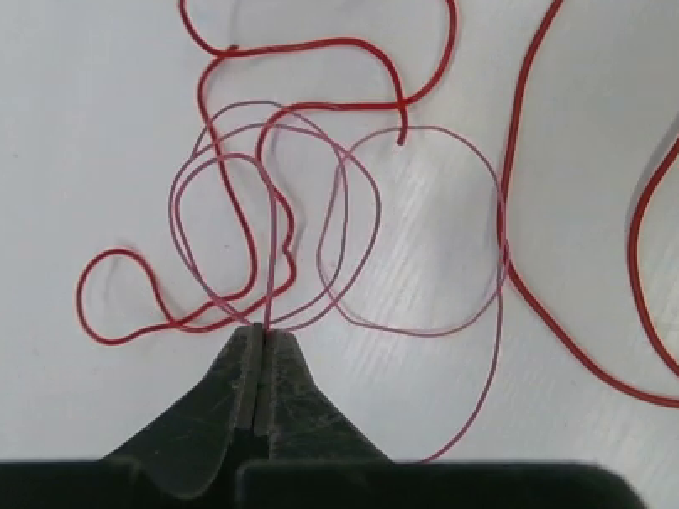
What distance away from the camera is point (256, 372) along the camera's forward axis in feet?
0.367

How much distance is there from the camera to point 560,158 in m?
0.263

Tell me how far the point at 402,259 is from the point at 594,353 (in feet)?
0.283

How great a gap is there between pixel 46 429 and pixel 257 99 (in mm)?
221

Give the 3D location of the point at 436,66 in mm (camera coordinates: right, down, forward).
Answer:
(38, -76, 269)

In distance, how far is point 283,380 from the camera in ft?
0.351

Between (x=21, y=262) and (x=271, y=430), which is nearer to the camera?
(x=271, y=430)

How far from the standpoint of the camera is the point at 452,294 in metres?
0.284

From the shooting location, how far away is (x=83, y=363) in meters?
0.342

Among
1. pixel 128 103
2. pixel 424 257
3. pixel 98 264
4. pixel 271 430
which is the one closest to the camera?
pixel 271 430

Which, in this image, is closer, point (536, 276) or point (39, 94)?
point (536, 276)

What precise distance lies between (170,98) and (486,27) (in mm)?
142

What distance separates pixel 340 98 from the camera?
28.2 centimetres

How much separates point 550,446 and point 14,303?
0.280m

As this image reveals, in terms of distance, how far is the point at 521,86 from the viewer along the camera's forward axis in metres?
0.261

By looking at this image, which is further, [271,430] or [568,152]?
[568,152]

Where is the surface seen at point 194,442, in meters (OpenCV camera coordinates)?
(-0.018, 0.024, 0.081)

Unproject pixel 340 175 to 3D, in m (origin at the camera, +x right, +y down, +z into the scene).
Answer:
(0.000, -0.034, 0.287)

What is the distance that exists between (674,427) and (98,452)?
280mm

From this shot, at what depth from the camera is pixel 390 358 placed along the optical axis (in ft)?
0.970

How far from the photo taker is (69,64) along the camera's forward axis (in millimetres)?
313

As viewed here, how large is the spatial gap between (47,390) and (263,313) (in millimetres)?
141

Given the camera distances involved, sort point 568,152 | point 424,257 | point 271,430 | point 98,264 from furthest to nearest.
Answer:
point 98,264, point 424,257, point 568,152, point 271,430
